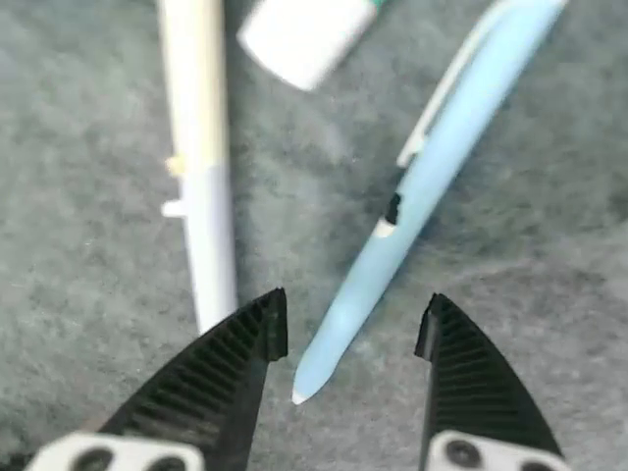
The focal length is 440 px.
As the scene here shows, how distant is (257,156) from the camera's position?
0.119 meters

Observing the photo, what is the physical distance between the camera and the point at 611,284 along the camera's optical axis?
129mm

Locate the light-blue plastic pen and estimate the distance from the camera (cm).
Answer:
(432, 167), 11.1 cm

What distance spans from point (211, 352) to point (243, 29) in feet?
0.248

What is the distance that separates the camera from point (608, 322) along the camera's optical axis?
13.6cm

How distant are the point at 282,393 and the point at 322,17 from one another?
12.5cm

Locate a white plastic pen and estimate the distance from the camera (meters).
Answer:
(197, 147), 0.110 meters

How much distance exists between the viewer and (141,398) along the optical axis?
0.283 feet

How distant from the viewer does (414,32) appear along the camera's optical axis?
0.337 feet

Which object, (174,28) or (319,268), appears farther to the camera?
(319,268)

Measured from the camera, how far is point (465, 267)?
13.0 centimetres

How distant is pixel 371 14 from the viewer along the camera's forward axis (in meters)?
0.092

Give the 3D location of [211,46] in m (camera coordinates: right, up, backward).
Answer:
(-0.025, 0.043, -0.100)

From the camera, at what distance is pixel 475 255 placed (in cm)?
12.8

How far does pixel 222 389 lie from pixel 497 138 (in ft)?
0.290

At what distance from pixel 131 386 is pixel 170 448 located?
0.355ft

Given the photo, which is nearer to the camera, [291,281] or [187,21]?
[187,21]

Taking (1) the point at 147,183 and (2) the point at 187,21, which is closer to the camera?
(2) the point at 187,21

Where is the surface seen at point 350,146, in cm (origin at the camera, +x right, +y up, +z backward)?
(0.7, 2.3, -11.6)
